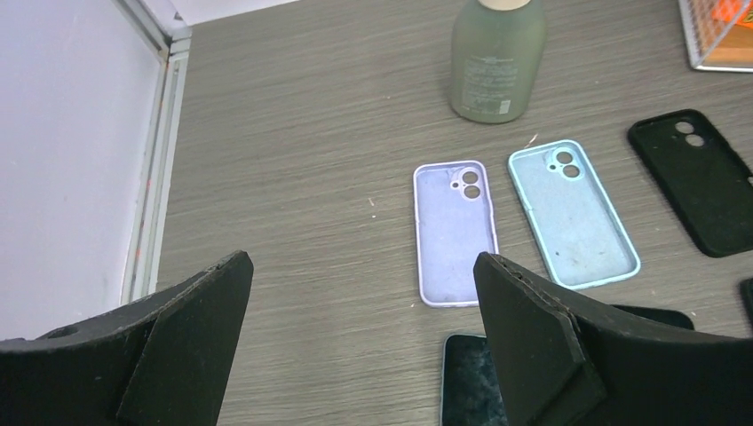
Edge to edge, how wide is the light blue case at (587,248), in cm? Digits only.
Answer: 8.1
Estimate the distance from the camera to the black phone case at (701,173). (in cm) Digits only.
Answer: 37.0
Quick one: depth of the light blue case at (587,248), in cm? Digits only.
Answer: 35.6
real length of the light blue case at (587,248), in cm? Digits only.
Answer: 15.3
